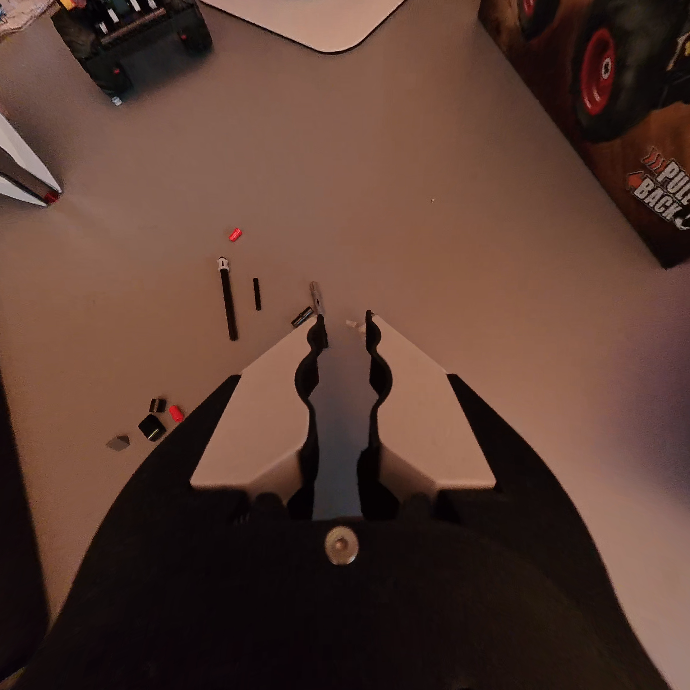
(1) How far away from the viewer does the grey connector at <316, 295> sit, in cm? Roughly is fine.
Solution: roughly 19 cm
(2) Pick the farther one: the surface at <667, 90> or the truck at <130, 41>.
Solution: the truck at <130, 41>
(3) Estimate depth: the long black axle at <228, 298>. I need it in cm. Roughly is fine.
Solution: roughly 20 cm
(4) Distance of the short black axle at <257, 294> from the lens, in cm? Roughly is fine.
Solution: roughly 19 cm
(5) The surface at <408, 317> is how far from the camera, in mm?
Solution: roughly 179 mm
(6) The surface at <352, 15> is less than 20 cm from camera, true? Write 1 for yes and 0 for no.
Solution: 0
